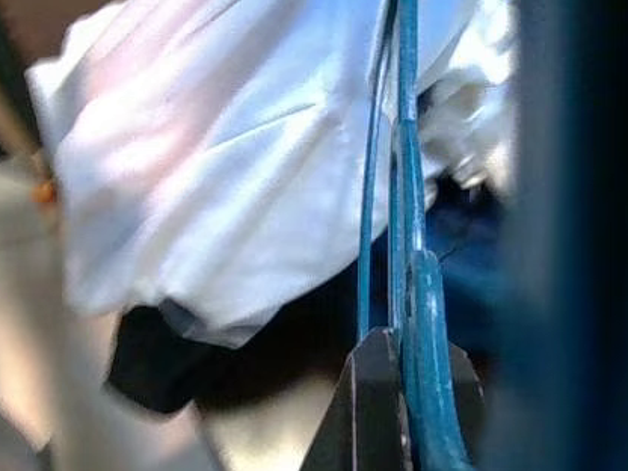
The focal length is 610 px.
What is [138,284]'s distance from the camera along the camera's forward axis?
26.9cm

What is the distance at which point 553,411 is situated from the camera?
72 millimetres

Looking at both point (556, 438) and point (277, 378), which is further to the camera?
point (277, 378)

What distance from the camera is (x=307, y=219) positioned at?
25.7cm

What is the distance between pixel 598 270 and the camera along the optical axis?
0.232 feet

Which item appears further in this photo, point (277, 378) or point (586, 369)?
point (277, 378)

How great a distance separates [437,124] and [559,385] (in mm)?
269

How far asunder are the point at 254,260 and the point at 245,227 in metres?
0.02

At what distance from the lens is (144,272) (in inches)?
10.30

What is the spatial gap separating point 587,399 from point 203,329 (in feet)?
0.74

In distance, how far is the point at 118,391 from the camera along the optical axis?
294 millimetres

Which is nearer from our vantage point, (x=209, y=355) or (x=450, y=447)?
(x=450, y=447)

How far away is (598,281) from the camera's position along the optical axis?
0.07 meters

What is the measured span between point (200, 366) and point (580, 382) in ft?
0.78

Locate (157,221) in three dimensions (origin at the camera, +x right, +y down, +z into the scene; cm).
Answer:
(-6.3, -0.6, 25.1)

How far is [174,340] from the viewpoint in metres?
0.28

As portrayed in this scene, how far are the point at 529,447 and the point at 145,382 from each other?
9.61 inches

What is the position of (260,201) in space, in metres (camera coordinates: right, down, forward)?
(-0.021, -0.013, 0.248)

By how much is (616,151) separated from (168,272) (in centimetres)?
21.0

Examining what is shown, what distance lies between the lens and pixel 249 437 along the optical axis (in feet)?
0.98

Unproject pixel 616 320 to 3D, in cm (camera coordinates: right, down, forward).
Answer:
(3.6, 1.0, 7.0)
